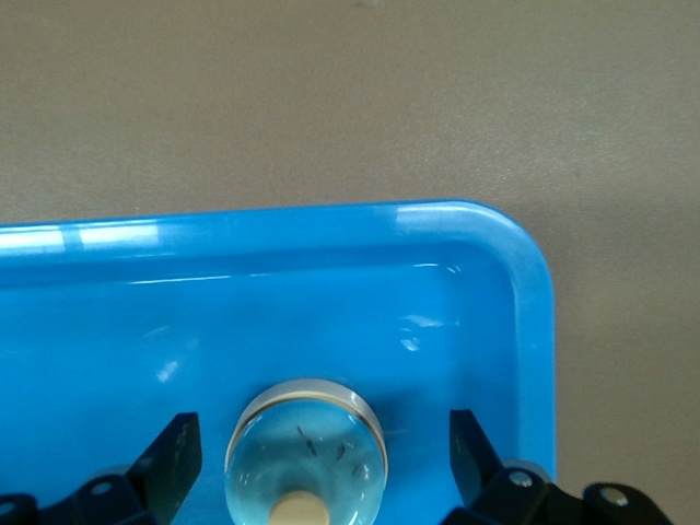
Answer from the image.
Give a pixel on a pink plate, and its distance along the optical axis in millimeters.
Not found
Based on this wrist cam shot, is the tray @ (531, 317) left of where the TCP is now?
No
